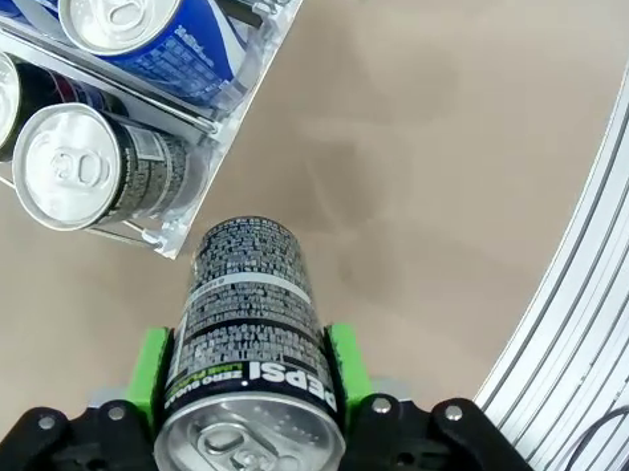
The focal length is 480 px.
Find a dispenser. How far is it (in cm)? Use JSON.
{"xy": [239, 121], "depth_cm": 29.4}
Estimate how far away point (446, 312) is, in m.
0.28
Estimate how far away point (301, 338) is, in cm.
12.6
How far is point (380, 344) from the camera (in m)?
0.29
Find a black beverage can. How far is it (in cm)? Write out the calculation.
Pixel: (250, 324)
Opposite edges: (170, 359), (328, 359)
Apparent size = 328 - 170 = 158 px
Physical size: about 4.3 cm
Distance = focal length * physical size / apparent size = 480 * 4.3 / 158 = 13.1 cm
